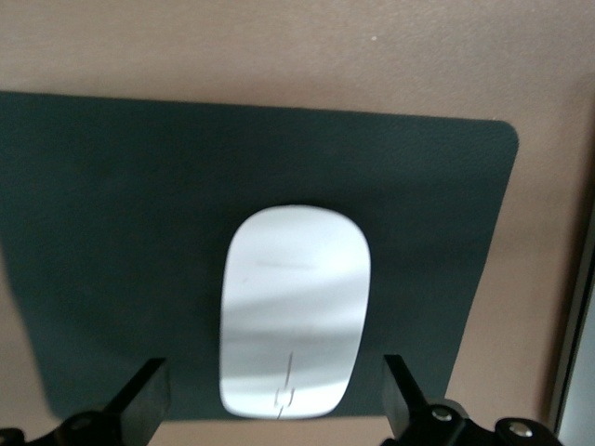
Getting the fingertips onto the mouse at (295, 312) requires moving 0.8 centimetres right, 2.9 centimetres up and 1.6 centimetres back.
